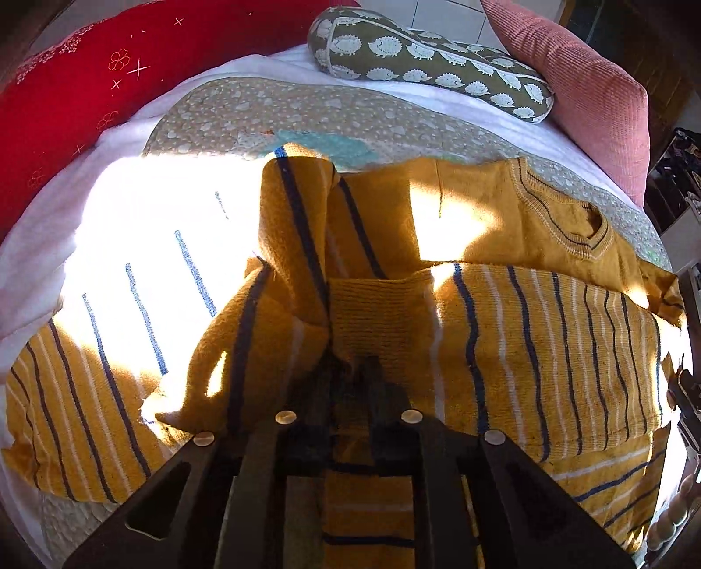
Pixel (473, 390) and the mustard-yellow knit sweater seen at (482, 218) are 11.8 cm apart.
Pixel (311, 279) and the quilted bed cover seen at (246, 109) are 21.6 cm apart.
Pixel (487, 200) and pixel (541, 356) are 11.7 cm apart.
Pixel (311, 226) and pixel (556, 222) are 21.2 cm apart.
Between the quilted bed cover seen at (246, 109) and the mustard-yellow knit sweater seen at (482, 218), the one closer to the camera is the mustard-yellow knit sweater.
From the camera, pixel (556, 222) is more distant than pixel (473, 390) by 6.4 cm.
